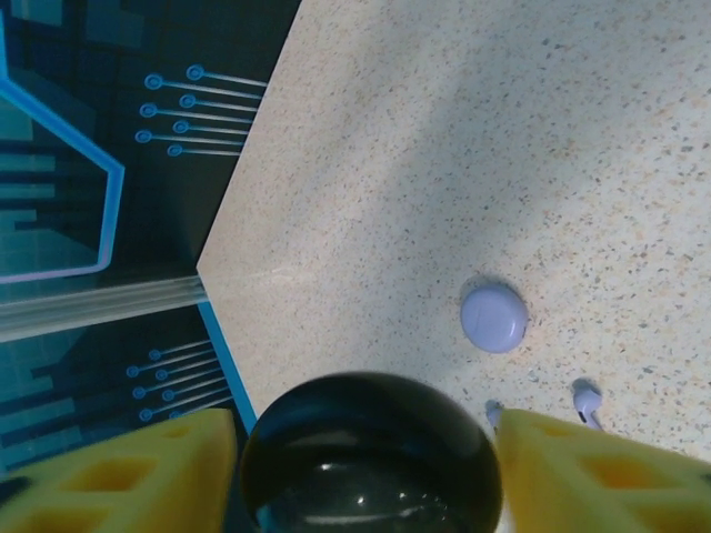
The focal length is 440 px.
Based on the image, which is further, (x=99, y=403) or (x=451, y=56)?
(x=99, y=403)

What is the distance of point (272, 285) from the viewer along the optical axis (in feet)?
1.86

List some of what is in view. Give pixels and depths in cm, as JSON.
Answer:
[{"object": "lavender bud", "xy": [586, 398], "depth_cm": 26.9}, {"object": "lavender case", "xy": [493, 318], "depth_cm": 30.1}]

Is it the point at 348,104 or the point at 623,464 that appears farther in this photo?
the point at 348,104

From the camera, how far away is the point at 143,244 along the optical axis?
661 mm

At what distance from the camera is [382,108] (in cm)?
38.0

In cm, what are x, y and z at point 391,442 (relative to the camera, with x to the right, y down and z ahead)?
(0.6, 2.9, 7.2)

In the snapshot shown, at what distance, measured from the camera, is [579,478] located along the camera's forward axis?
0.06m

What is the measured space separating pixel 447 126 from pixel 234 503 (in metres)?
0.62

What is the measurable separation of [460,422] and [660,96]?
23.8 centimetres

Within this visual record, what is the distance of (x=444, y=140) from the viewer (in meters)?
0.34

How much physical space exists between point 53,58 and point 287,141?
0.23 meters

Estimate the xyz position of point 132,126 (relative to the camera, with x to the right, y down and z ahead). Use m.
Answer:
(-0.251, -0.162, 0.482)

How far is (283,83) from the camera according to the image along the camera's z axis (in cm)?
48.8

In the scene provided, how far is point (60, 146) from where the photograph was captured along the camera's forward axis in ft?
1.52

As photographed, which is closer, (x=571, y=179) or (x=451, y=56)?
(x=571, y=179)

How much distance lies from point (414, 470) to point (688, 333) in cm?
23.4

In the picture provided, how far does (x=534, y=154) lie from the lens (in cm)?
28.3
